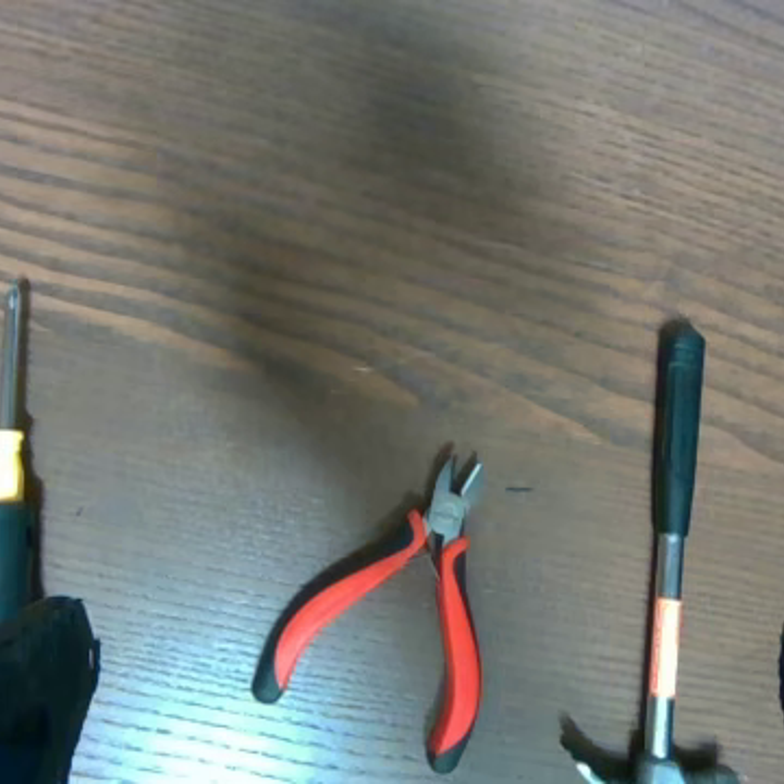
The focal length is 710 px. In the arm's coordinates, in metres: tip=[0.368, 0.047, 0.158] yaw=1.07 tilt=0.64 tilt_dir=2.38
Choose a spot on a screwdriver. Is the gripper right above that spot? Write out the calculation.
Screwdriver: at (3, 515)
Where the gripper would land: (349, 554)
Gap right in the image ≈ -0.112 m
Gap up in the image ≈ 0.013 m
Image right, in the arm's axes = (cos(yaw), sin(yaw)) = (cos(1.07), sin(1.07)) = (0.480, 0.877)
Image up, in the arm's axes = (-sin(yaw), cos(yaw)) = (-0.877, 0.480)
Move = gap right × image right + gap up × image up = -0.112 × (0.480, 0.877) + 0.013 × (-0.877, 0.480) = (-0.065, -0.092) m
New position = tip + move = (0.368, 0.047) + (-0.065, -0.092) = (0.303, -0.045) m
Distance to move = √((-0.065)² + (-0.092)²) = 0.113 m
Lined up (within 0.02 m)? 0.113 ≥ 0.02, so no
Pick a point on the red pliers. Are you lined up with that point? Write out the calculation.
Red pliers: at (432, 532)
Where the gripper would land: (349, 554)
Gap right in the image ≈ 0.031 m
Gap up in the image ≈ 0.009 m
Image right, in the arm's axes = (cos(yaw), sin(yaw)) = (cos(1.07), sin(1.07)) = (0.480, 0.877)
Image up, in the arm's axes = (-sin(yaw), cos(yaw)) = (-0.877, 0.480)
Move = gap right × image right + gap up × image up = 0.031 × (0.480, 0.877) + 0.009 × (-0.877, 0.480) = (0.007, 0.032) m
New position = tip + move = (0.368, 0.047) + (0.007, 0.032) = (0.375, 0.079) m
Distance to move = √(0.007² + 0.032²) = 0.033 m
Lined up (within 0.02 m)? 0.033 ≥ 0.02, so no
